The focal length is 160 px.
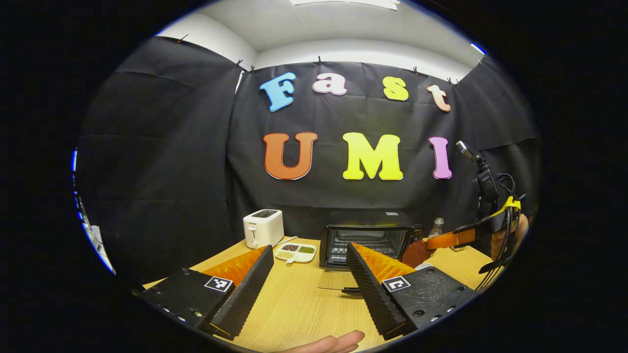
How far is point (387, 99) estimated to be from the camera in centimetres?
77.2

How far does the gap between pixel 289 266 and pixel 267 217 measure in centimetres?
22.2

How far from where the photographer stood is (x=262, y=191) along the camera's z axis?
0.788 metres

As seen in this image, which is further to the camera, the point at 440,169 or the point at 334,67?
the point at 334,67

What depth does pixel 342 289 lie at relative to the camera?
29.1 cm

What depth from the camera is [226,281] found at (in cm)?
6.4

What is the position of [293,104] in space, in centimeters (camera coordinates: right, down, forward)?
(-11.0, -49.7, 82.0)

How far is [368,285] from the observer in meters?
0.076

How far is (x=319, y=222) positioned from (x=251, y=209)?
0.378 metres

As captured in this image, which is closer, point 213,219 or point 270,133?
point 213,219

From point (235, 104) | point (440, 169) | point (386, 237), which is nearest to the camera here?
point (386, 237)

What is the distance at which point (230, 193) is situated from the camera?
2.575 feet

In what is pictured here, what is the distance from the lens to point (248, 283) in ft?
0.242

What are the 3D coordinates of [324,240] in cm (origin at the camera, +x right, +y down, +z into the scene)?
(3.6, 20.6, 42.7)

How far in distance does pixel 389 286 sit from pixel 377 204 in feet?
2.378

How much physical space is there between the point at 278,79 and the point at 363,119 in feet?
2.082

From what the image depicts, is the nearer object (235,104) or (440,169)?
(440,169)

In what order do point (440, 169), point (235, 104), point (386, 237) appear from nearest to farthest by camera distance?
point (386, 237) → point (440, 169) → point (235, 104)

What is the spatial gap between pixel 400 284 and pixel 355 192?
710mm

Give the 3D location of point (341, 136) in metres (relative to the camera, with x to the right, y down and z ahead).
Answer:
(0.157, -0.260, 0.790)

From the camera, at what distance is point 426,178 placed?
2.243 feet

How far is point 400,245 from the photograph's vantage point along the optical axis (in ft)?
1.359

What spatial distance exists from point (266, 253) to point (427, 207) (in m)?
0.872
